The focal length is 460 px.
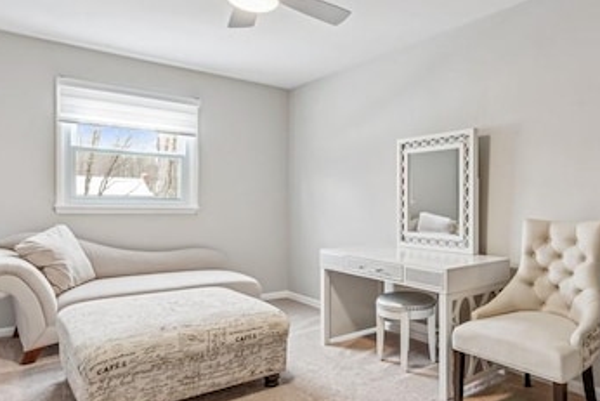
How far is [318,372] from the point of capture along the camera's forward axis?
2978mm

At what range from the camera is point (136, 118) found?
4.58 meters

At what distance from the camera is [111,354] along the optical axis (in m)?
2.34

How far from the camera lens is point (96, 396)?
231 centimetres

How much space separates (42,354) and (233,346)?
1.75 meters

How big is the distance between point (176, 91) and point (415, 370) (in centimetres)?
344

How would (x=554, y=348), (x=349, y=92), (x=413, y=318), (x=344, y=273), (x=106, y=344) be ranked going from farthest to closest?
(x=349, y=92)
(x=344, y=273)
(x=413, y=318)
(x=106, y=344)
(x=554, y=348)

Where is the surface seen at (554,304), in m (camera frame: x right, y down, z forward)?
(1.43, 0.59, 2.35)

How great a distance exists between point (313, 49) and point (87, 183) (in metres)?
2.34

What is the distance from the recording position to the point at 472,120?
3.13m

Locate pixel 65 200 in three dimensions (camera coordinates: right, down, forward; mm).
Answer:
(-1946, 3, 4342)

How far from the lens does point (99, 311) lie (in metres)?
2.85

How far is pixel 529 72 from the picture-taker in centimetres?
274

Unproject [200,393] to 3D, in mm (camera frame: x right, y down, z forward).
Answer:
(-502, 1031, 2573)

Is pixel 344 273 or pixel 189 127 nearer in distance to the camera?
pixel 344 273

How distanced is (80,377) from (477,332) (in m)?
1.92

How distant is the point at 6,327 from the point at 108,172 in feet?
4.81

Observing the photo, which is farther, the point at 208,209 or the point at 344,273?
the point at 208,209

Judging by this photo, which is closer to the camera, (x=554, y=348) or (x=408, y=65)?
(x=554, y=348)

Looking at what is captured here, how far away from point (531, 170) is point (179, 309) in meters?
2.31

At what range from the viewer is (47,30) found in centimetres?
397

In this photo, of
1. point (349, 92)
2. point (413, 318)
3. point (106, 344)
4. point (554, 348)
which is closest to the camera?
point (554, 348)

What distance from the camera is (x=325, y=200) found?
187 inches
